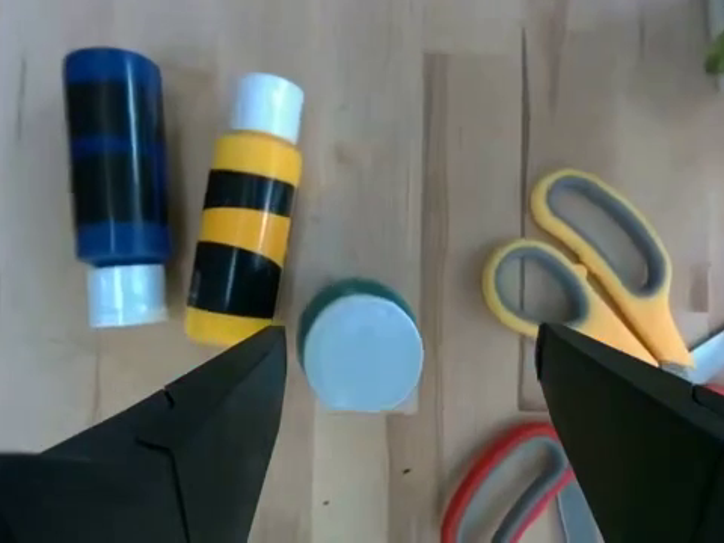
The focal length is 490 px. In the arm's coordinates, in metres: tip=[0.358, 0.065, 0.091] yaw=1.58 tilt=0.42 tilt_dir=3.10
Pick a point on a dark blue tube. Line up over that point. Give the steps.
Dark blue tube: pixel (118, 180)
Spot straight below the gripper: (422, 353)
Offset right in the picture ≈ -0.100 m
Offset up in the picture ≈ 0.053 m
Picture right, in the arm's axes = (cos(yaw), sin(yaw)) = (cos(1.58), sin(1.58)) = (-0.009, 1.000)
Picture up, in the arm's axes = (-sin(yaw), cos(yaw)) = (-1.000, -0.009)
Move = offset right · picture right + offset up · picture up = -0.100 · (-0.009, 1.000) + 0.053 · (-1.000, -0.009) = (-0.052, -0.100) m
Goal = tip + move = (0.358, 0.065) + (-0.052, -0.100) = (0.306, -0.035) m
Length of the move = √((-0.052)² + (-0.100)²) = 0.113 m
Lined up before the move (within 0.02 m)? 0.113 ≥ 0.02, so no
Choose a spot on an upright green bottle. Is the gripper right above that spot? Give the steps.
Upright green bottle: pixel (361, 347)
Spot straight below the gripper: (422, 353)
Offset right in the picture ≈ -0.014 m
Offset up in the picture ≈ 0.001 m
Picture right, in the arm's axes = (cos(yaw), sin(yaw)) = (cos(1.58), sin(1.58)) = (-0.009, 1.000)
Picture up, in the arm's axes = (-sin(yaw), cos(yaw)) = (-1.000, -0.009)
Move = offset right · picture right + offset up · picture up = -0.014 · (-0.009, 1.000) + 0.001 · (-1.000, -0.009) = (-0.001, -0.014) m
Goal = tip + move = (0.358, 0.065) + (-0.001, -0.014) = (0.357, 0.051) m
Length of the move = √((-0.001)² + (-0.014)²) = 0.014 m
Lined up (within 0.02 m)? 0.014 < 0.02, so yes
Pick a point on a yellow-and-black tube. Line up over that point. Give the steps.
Yellow-and-black tube: pixel (246, 227)
Spot straight below the gripper: (422, 353)
Offset right in the picture ≈ -0.055 m
Offset up in the picture ≈ 0.037 m
Picture right, in the arm's axes = (cos(yaw), sin(yaw)) = (cos(1.58), sin(1.58)) = (-0.009, 1.000)
Picture up, in the arm's axes = (-sin(yaw), cos(yaw)) = (-1.000, -0.009)
Move = offset right · picture right + offset up · picture up = -0.055 · (-0.009, 1.000) + 0.037 · (-1.000, -0.009) = (-0.037, -0.055) m
Goal = tip + move = (0.358, 0.065) + (-0.037, -0.055) = (0.321, 0.010) m
Length of the move = √((-0.037)² + (-0.055)²) = 0.066 m
Lined up before the move (within 0.02 m)? 0.066 ≥ 0.02, so no
